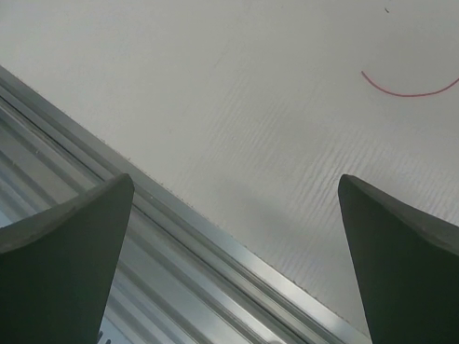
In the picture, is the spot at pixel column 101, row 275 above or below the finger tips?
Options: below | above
below
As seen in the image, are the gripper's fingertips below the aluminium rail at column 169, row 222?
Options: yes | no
no
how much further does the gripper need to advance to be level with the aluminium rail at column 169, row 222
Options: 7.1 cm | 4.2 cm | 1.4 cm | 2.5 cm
7.1 cm
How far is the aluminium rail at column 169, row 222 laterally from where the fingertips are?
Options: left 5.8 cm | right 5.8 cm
left 5.8 cm
